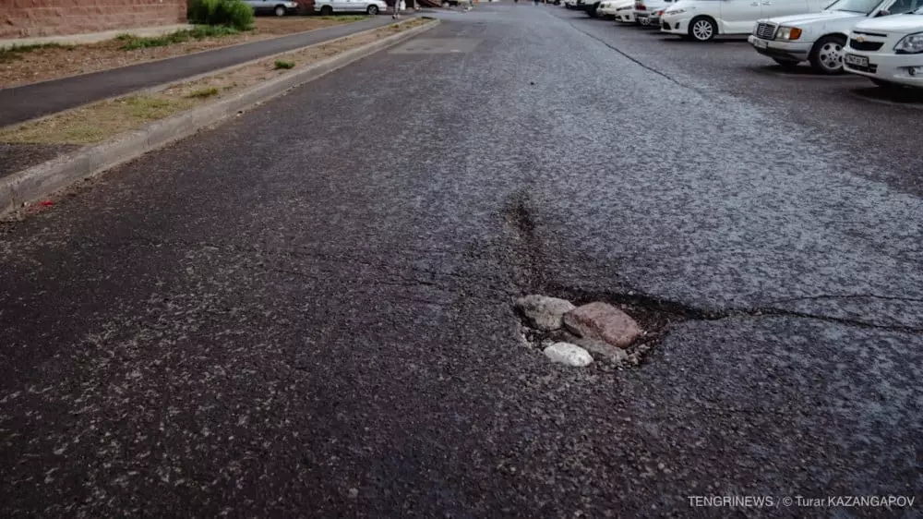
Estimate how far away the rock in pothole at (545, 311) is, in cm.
288.3
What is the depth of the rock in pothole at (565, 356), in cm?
256.4
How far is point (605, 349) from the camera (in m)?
2.604
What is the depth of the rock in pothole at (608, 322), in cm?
274.6
